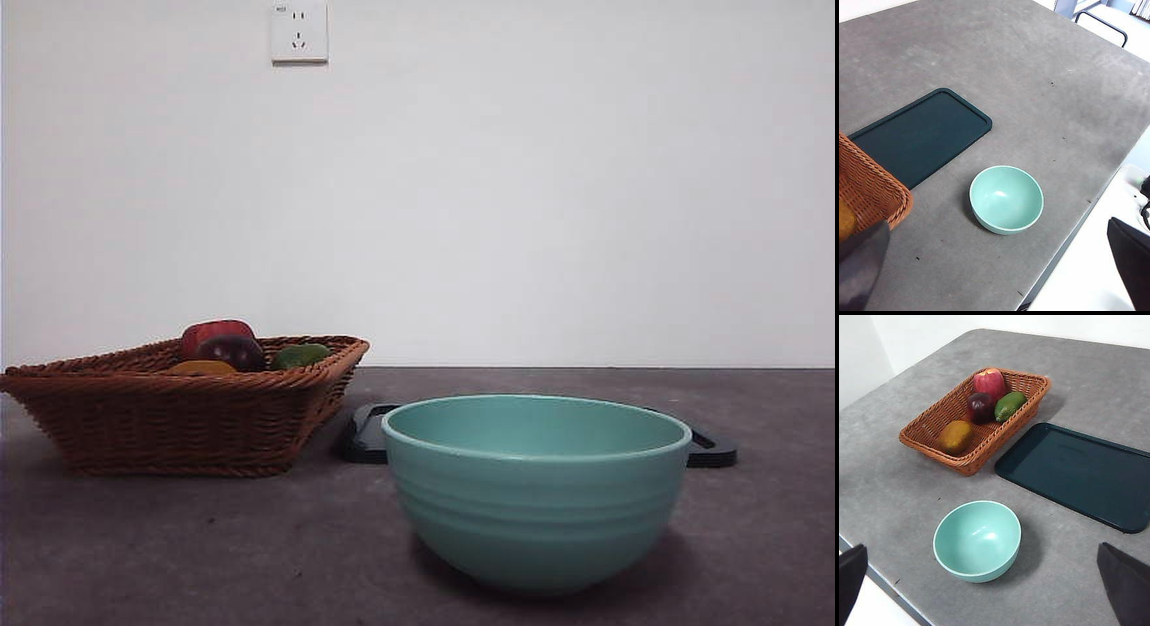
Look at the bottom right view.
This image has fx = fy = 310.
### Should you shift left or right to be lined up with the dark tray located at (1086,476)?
Right.

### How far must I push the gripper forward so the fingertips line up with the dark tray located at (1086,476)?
38.2 centimeters.

